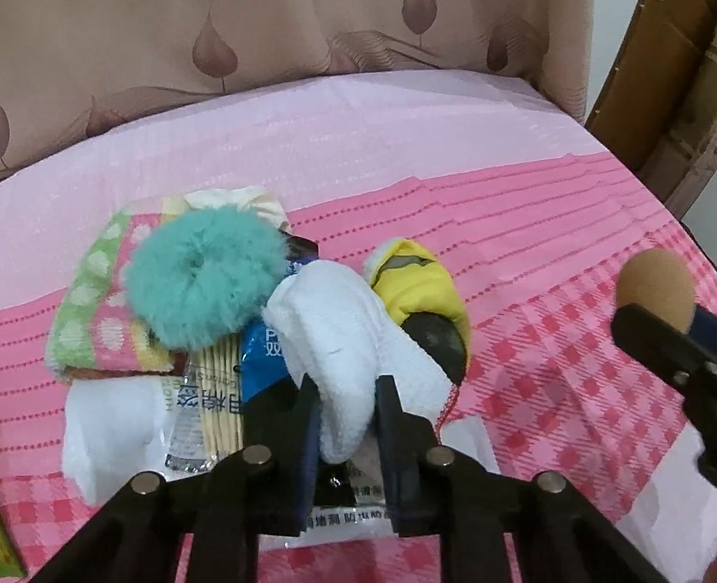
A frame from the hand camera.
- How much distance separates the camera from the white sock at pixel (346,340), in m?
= 0.125
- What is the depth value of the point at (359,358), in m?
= 0.122
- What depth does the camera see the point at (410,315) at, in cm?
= 18.7
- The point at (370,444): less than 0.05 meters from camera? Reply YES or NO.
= NO
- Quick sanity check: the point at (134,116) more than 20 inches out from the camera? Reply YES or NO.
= NO
